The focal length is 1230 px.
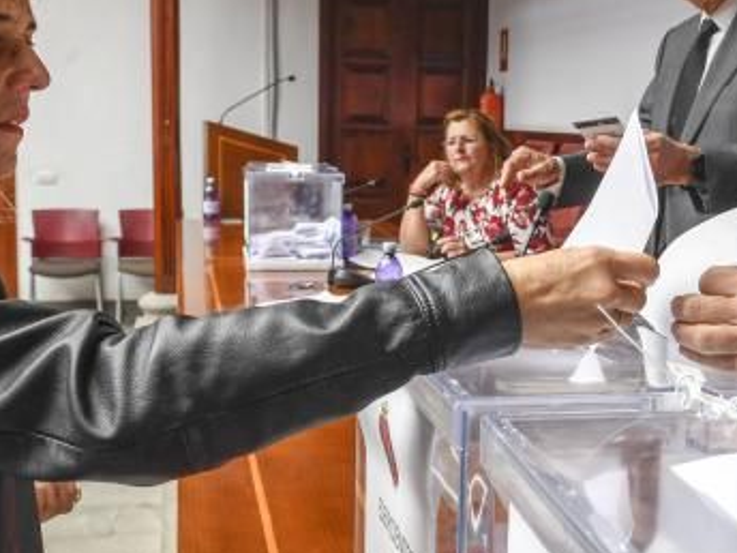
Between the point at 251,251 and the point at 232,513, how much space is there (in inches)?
78.1

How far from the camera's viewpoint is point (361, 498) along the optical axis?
1.35 meters

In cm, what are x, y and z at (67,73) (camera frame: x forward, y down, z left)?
(832, -131, 194)

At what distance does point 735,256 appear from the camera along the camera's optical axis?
0.87 metres

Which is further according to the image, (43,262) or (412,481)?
(43,262)

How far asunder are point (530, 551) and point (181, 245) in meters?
4.70

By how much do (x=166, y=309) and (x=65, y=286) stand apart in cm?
341

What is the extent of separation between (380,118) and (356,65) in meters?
0.40

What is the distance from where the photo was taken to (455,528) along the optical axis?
0.90m

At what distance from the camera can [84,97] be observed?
8.35 meters

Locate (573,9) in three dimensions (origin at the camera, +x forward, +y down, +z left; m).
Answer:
(7.08, -1.54, -1.18)

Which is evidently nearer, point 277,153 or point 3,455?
point 3,455

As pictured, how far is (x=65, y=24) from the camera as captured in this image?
8265mm

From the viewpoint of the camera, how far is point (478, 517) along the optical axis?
2.67ft

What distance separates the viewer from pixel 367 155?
8590 mm

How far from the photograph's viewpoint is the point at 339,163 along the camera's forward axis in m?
8.61

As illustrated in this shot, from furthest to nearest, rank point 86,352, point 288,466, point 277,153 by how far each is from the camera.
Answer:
point 277,153, point 288,466, point 86,352

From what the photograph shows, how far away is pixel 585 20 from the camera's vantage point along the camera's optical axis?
689 centimetres

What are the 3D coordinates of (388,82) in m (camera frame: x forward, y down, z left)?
(8.58, -1.34, -0.15)

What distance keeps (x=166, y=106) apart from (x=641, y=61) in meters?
2.47

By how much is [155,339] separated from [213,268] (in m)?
3.05

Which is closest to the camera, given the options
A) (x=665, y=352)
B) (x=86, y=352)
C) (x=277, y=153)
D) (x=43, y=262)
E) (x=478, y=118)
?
(x=86, y=352)

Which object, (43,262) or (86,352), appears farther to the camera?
(43,262)
